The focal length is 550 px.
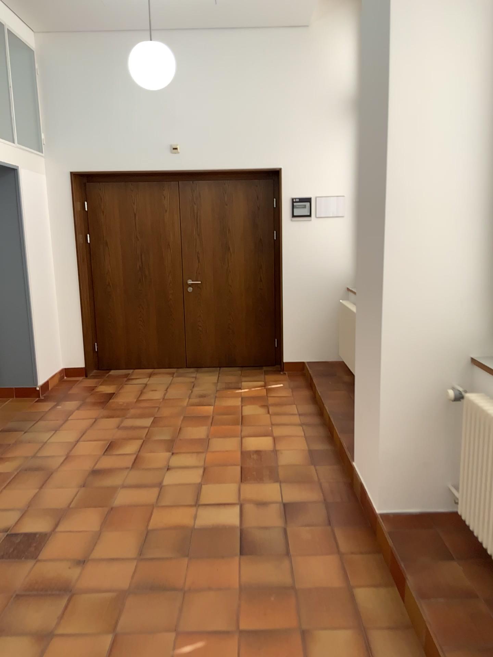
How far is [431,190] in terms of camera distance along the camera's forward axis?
2.58 meters

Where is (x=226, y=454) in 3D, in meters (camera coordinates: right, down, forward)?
(-0.14, 0.93, 3.84)

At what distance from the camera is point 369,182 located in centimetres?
273

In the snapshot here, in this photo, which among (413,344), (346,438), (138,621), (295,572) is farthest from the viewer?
(346,438)

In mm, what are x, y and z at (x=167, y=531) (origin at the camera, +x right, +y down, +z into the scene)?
(-414, 1106, 2875)

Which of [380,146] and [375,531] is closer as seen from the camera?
[380,146]

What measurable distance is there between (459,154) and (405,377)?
3.61 ft

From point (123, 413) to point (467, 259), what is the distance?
3.15 metres

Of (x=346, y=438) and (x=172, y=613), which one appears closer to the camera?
(x=172, y=613)

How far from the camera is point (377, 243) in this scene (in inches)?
108

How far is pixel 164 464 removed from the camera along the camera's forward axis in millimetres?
3676

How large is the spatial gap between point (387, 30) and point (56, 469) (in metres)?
3.18

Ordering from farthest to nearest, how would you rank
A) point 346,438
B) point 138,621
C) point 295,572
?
point 346,438 → point 295,572 → point 138,621

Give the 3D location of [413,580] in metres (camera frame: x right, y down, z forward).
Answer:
(0.70, 1.08, 2.28)

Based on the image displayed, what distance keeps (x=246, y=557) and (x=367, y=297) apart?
4.74 ft

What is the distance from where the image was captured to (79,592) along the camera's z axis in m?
2.41

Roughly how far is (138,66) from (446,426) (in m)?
3.42

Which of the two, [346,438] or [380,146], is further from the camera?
[346,438]

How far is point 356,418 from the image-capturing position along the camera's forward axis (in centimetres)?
297

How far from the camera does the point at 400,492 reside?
9.36 ft

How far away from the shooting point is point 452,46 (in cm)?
247

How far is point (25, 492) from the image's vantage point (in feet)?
10.8

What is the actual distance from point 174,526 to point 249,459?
36.4 inches
